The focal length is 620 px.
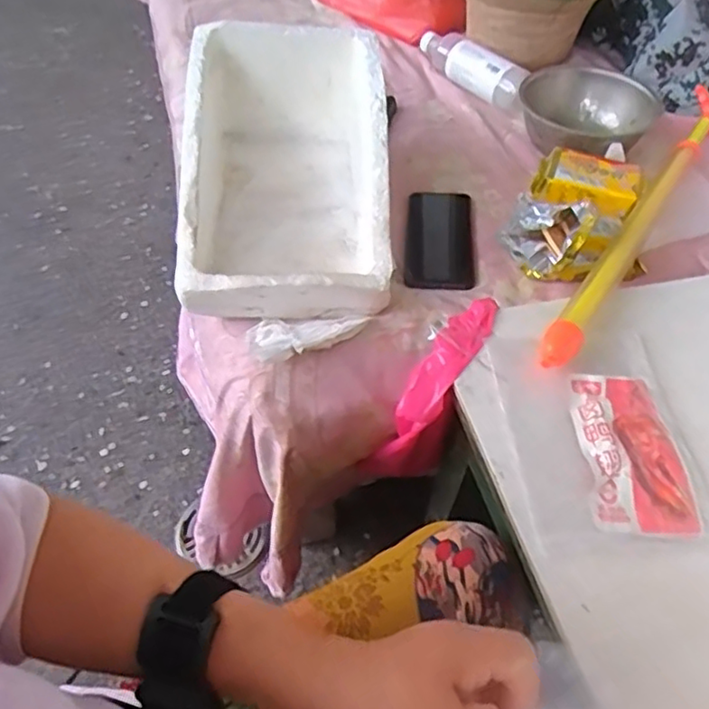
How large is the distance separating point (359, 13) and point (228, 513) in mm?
941

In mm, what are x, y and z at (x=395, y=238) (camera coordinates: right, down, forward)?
(47, -136, 731)

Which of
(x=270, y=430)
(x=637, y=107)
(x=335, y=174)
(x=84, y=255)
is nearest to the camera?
(x=270, y=430)

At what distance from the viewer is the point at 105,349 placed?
113.2 centimetres

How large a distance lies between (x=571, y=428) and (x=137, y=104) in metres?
1.57

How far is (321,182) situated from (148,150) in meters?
0.93

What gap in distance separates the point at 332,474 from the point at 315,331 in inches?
6.99

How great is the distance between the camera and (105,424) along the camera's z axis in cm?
104.2

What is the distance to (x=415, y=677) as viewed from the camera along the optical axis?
0.931ft

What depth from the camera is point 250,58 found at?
0.74 metres

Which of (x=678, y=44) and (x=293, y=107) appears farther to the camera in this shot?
(x=678, y=44)

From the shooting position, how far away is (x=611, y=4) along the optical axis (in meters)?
1.00

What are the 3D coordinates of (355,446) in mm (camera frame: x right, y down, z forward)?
(1, 93, 637)

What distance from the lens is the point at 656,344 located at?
0.57 m

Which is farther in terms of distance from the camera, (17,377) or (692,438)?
(17,377)

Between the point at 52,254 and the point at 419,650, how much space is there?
126.4cm

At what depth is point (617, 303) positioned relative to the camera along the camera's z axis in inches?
22.97

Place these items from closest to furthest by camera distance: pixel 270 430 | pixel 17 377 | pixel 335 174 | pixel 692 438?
1. pixel 692 438
2. pixel 270 430
3. pixel 335 174
4. pixel 17 377

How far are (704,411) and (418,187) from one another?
410 mm

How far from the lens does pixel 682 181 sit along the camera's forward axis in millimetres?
754

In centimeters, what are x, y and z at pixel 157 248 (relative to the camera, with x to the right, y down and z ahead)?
(-42.5, -22.8, 133.1)

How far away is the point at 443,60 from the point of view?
98.0 centimetres

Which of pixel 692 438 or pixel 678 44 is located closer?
pixel 692 438
